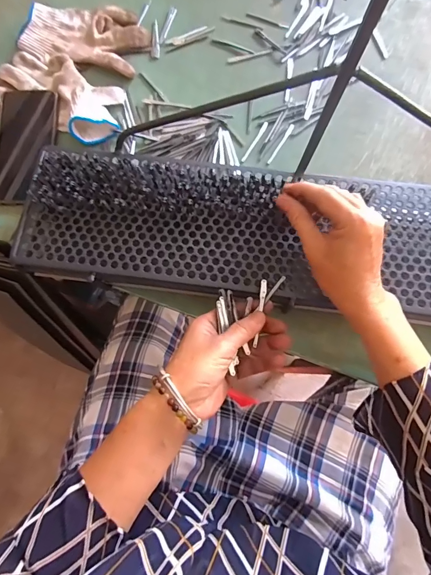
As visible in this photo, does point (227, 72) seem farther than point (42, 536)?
Yes

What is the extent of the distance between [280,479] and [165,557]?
18.7cm

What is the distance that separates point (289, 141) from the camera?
0.491 m

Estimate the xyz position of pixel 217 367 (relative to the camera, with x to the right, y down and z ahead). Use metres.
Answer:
(0.002, 0.068, 0.324)

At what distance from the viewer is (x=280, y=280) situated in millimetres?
376

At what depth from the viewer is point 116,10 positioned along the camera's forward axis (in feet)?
1.669

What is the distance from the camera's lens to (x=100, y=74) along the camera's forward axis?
20.11 inches

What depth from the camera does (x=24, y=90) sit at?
1.604 ft

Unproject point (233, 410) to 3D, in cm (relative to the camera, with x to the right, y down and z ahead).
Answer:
(2.3, 15.8, 48.8)

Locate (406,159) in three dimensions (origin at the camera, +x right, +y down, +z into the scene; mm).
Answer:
(253, -170, 481)

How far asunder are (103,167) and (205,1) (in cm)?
36.5

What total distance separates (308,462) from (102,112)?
516mm

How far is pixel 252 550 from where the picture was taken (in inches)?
12.32

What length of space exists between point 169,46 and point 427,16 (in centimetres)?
38.8

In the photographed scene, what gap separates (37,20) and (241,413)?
0.618m

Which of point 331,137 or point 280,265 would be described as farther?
point 331,137

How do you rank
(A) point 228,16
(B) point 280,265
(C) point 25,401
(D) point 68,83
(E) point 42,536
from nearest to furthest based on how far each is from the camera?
(E) point 42,536 → (B) point 280,265 → (D) point 68,83 → (A) point 228,16 → (C) point 25,401

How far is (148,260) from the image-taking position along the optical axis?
38.8 cm

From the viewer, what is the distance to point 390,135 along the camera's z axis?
490 mm

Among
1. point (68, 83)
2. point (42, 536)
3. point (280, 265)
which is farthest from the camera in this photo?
point (68, 83)

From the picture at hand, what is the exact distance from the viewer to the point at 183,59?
0.517m

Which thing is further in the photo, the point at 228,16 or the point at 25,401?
the point at 25,401

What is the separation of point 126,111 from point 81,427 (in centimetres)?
42.5
